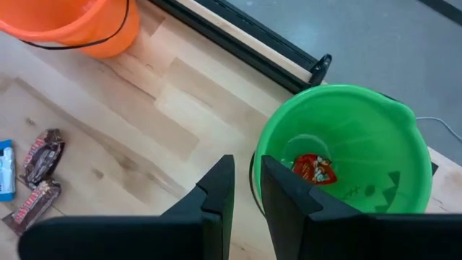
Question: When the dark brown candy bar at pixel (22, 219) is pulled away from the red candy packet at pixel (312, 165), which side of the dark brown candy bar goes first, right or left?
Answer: Left

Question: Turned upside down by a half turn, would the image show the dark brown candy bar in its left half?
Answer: No

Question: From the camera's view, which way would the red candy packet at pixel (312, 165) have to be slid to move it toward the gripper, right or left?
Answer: Left

